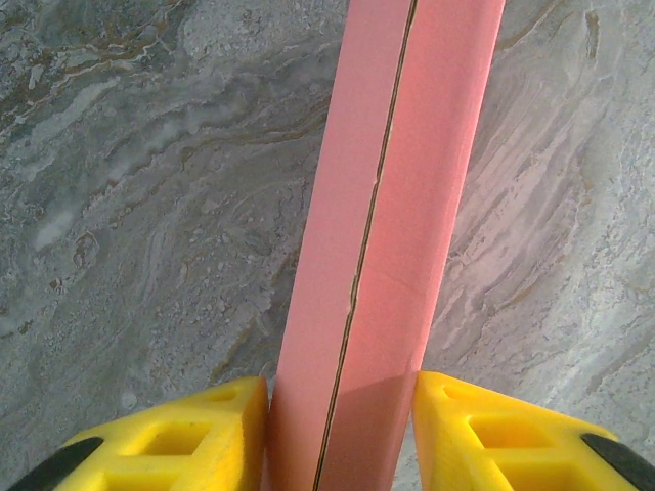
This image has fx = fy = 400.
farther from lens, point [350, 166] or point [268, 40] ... point [268, 40]
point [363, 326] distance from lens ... 8.2 centimetres
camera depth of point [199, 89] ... 23.3 centimetres
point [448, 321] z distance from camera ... 21.2 centimetres
